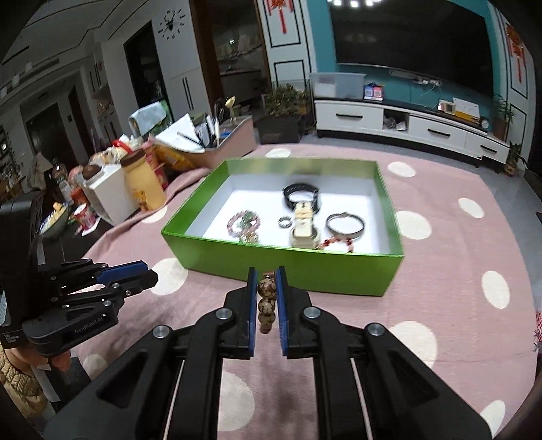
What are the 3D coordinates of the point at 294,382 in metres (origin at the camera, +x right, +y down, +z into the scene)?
(0.025, 0.154, 0.152)

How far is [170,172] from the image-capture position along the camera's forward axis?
51.8 cm

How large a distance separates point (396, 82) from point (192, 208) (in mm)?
2088

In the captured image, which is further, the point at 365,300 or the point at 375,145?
the point at 375,145

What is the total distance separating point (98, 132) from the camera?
116.28 inches

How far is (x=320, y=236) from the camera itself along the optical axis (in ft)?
0.943

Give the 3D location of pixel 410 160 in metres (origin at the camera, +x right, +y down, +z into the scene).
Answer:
(0.360, -0.151, 0.421)

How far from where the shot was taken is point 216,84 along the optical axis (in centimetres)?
228.4

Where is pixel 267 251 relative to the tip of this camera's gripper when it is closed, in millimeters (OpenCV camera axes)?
(-1, -6, 70)

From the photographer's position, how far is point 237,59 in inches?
126.76

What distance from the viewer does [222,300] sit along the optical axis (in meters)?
0.238

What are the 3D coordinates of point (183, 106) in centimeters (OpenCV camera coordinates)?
(-121.2, -163.8, 250.7)

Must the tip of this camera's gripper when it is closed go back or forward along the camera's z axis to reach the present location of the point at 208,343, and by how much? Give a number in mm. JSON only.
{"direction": "back", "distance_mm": 71}

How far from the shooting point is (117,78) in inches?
86.67

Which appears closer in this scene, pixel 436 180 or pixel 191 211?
pixel 191 211

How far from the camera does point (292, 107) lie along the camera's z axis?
5.920ft

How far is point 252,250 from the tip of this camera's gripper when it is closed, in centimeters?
7.6

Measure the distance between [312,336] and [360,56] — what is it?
2.103 meters

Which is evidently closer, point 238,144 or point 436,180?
point 436,180

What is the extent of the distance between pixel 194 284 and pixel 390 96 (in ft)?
7.033

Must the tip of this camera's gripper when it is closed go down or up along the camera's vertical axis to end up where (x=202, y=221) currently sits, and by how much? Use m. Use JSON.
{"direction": "up", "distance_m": 0.034}

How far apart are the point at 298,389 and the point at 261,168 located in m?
0.341

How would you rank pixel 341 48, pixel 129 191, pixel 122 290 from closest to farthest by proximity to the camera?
pixel 122 290 < pixel 129 191 < pixel 341 48

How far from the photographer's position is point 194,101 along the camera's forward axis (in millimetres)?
2397

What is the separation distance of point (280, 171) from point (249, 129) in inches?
10.39

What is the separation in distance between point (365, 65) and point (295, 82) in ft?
2.413

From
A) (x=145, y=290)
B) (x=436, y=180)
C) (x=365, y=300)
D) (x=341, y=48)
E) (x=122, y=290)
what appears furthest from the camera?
(x=341, y=48)
